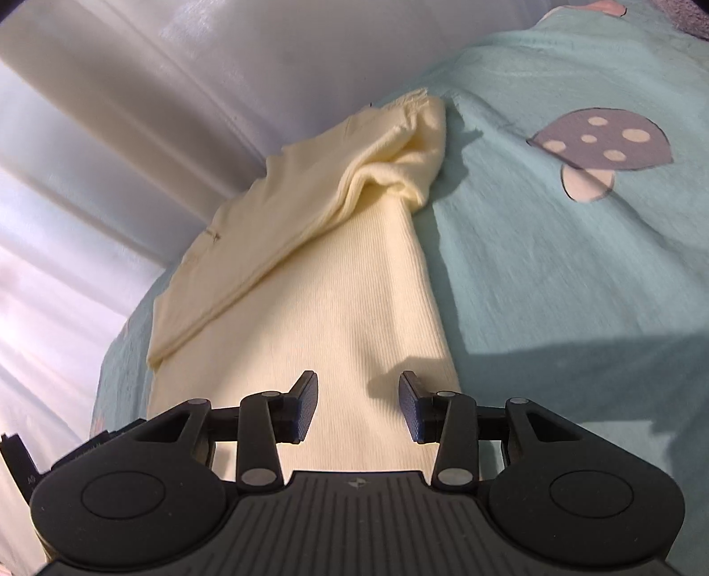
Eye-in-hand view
the point at (x=627, y=373) to the cream sweater seen at (x=335, y=284) straight line: 19.2 cm
the point at (x=114, y=89) range from camera: 32.7 cm
